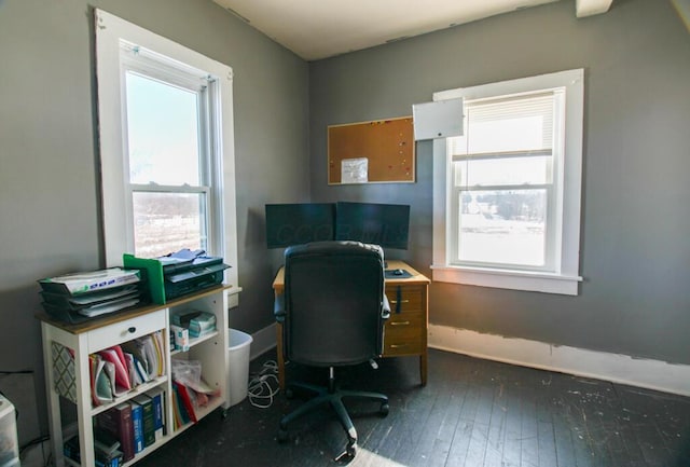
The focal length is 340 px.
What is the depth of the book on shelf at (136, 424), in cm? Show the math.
Opposite edges: (134, 402), (138, 453)
Physical span ≈ 23.9 cm
Span in pixels = √((138 - 134)² + (453 - 402)²) = 51 px
Distance = focal length · physical span / span in pixels = 340 · 23.9 / 51 = 159.3 cm
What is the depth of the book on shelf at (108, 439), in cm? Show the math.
Opposite edges: (106, 429), (106, 452)
Physical span ≈ 10.7 cm
Span in pixels = 452 - 429 = 23 px
Distance = focal length · physical span / span in pixels = 340 · 10.7 / 23 = 158.2 cm
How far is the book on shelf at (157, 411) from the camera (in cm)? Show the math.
Opposite edges: (153, 389), (162, 437)
Physical span ≈ 24.1 cm
Span in pixels = √((162 - 153)² + (437 - 389)²) = 49 px
Distance = focal length · physical span / span in pixels = 340 · 24.1 / 49 = 167.2 cm
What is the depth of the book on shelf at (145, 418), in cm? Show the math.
Opposite edges: (140, 395), (152, 443)
Physical span ≈ 24.0 cm
Span in pixels = √((152 - 140)² + (443 - 395)²) = 49 px
Distance = focal length · physical span / span in pixels = 340 · 24.0 / 49 = 166.5 cm
